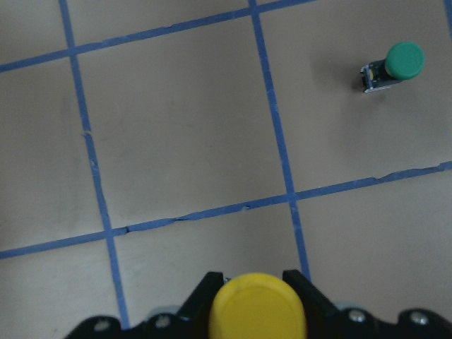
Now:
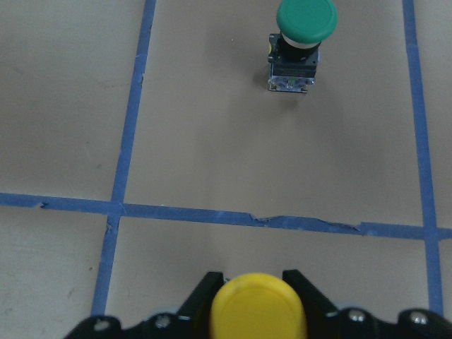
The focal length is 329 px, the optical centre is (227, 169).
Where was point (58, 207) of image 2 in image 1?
[257, 205]
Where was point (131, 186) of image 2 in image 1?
[296, 181]
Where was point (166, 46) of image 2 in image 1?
[284, 79]
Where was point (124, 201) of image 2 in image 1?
[295, 191]
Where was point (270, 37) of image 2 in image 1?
[370, 66]
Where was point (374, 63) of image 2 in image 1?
[430, 53]
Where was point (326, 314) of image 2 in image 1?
on the gripper
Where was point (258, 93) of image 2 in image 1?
[358, 97]
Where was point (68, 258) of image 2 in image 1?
[274, 232]
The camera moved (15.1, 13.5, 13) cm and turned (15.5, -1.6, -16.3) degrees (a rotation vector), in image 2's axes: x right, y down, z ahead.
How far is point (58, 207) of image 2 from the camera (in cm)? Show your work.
Same point in image 1: (257, 205)
Lens distortion: small
Corrected for the turn = (257, 205) rotated by (-15.5, 1.6, 16.3) degrees = (243, 308)
Parallax in x = 243 - 58 = 185 px
Pixels from centre = 243 - 227 = 16 px
Depth = (focal length * move right - pixels from centre * move ahead) / parallax = (329 * 15.1 - 16 * 13) / 185 = (4967.9 - 208) / 185 = 4759.9 / 185 = 25.7 cm
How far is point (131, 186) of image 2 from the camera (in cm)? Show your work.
Same point in image 1: (296, 181)
Lens distortion: small
Corrected for the turn = (296, 181) rotated by (-15.5, 1.6, 16.3) degrees = (290, 294)
Parallax in x = 290 - 131 = 159 px
Pixels from centre = 290 - 227 = 63 px
Depth = (focal length * move right - pixels from centre * move ahead) / parallax = (329 * 15.1 - 63 * 13) / 159 = (4967.9 - 819) / 159 = 4148.9 / 159 = 26.1 cm
